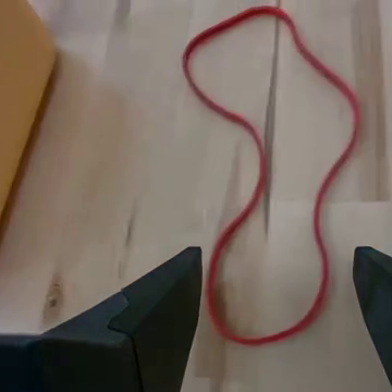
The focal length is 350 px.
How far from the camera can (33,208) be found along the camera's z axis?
16.6cm

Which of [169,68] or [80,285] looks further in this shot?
[169,68]

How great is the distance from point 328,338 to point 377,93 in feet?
0.313

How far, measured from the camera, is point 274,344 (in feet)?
0.379

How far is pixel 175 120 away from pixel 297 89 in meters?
0.054

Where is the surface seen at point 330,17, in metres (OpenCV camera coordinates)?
(0.060, -0.080, 0.150)

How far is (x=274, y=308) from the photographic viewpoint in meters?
0.119

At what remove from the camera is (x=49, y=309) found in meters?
0.148

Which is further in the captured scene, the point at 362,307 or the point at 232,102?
the point at 232,102

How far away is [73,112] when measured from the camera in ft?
0.583

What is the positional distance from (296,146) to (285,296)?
0.058 m

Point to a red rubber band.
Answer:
(266, 173)

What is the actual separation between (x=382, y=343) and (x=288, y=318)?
3.8 cm

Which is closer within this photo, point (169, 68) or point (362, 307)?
point (362, 307)

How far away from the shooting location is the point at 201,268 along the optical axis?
0.338ft

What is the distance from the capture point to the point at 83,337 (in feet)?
0.195

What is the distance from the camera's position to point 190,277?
9.1cm

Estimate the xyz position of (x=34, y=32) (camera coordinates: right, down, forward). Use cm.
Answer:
(-7.2, -7.4, 17.1)
